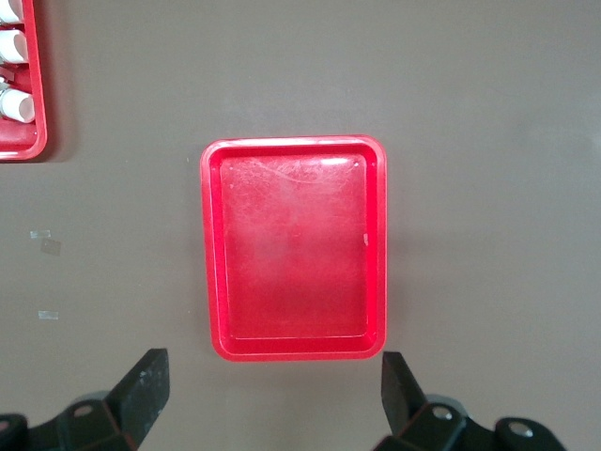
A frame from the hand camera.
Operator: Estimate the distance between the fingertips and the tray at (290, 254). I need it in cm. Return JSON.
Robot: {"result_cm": 39.7}
